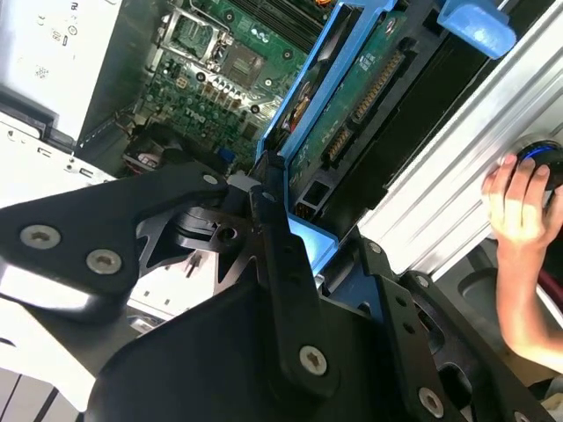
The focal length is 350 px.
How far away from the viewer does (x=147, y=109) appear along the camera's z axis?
434 millimetres

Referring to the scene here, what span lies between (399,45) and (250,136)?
0.359 metres

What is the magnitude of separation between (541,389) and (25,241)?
7.984 ft

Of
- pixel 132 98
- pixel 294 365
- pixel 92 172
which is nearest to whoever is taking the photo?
pixel 294 365

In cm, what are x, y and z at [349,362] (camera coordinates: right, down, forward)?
(1.5, 3.3, 7.5)

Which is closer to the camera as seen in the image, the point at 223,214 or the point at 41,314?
the point at 41,314

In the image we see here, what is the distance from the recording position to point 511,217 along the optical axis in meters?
0.458

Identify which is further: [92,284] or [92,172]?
[92,172]

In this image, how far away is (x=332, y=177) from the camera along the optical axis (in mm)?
124

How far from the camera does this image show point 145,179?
0.311 feet

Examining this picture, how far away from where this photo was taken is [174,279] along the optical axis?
61.8cm

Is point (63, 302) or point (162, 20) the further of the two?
point (162, 20)

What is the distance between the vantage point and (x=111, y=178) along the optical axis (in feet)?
1.035

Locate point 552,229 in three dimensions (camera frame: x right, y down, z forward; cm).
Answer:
(37.6, 2.8, 47.5)

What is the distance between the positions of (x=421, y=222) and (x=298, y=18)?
1.137 ft

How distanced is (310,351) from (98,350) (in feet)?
0.127

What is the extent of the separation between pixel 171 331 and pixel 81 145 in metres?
0.318

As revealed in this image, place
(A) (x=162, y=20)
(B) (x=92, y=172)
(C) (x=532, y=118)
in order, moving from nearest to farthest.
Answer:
(B) (x=92, y=172) < (A) (x=162, y=20) < (C) (x=532, y=118)

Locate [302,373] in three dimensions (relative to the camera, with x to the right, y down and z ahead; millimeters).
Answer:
(4, 28, 60)

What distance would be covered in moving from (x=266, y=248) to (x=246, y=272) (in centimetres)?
1.2

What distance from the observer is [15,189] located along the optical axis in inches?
12.88

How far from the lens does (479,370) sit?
0.299 ft

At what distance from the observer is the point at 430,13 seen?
0.099 m
